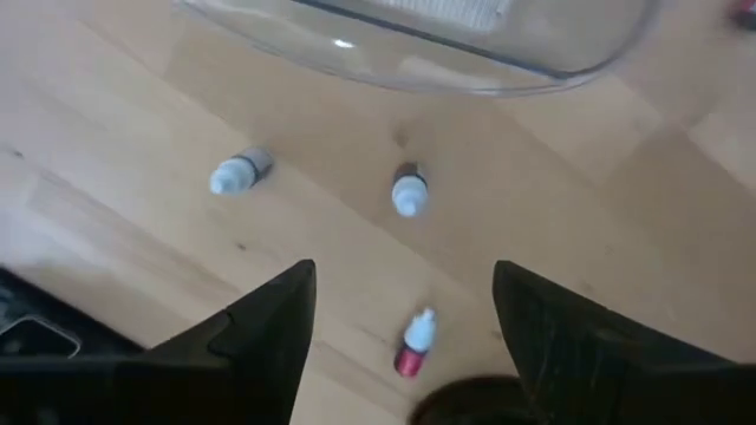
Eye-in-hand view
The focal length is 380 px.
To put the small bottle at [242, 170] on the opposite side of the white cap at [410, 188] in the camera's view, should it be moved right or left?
Right.
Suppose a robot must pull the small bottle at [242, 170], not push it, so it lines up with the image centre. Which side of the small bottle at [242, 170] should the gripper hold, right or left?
Right.
